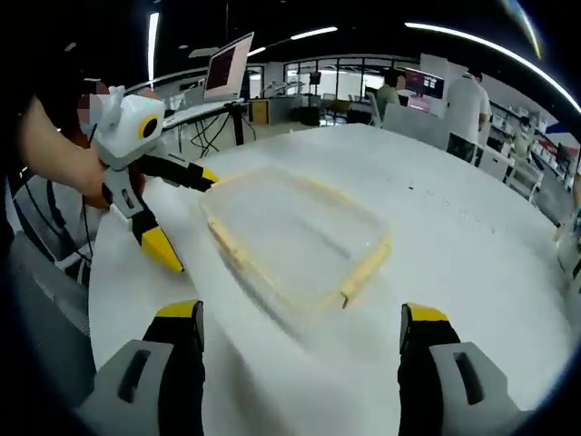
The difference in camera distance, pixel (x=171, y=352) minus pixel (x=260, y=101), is -4.056 meters.
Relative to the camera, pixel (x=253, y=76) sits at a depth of 4.659 meters.
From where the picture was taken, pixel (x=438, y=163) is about 0.506 meters away.
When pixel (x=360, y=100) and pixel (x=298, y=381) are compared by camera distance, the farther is pixel (x=360, y=100).
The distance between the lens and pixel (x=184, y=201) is 0.321 meters.
